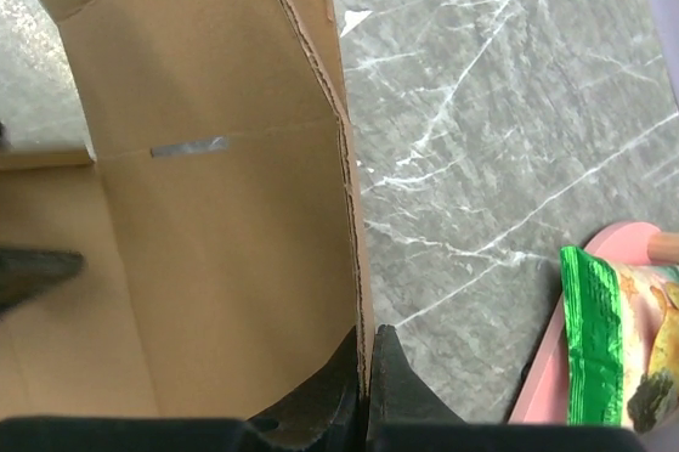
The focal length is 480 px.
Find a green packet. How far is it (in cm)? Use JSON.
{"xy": [667, 342], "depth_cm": 38.5}
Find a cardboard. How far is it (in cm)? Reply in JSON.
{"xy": [222, 287], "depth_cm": 21.2}
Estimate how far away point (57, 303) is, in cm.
24.3
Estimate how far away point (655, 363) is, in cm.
38.1
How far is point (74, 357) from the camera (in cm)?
24.8
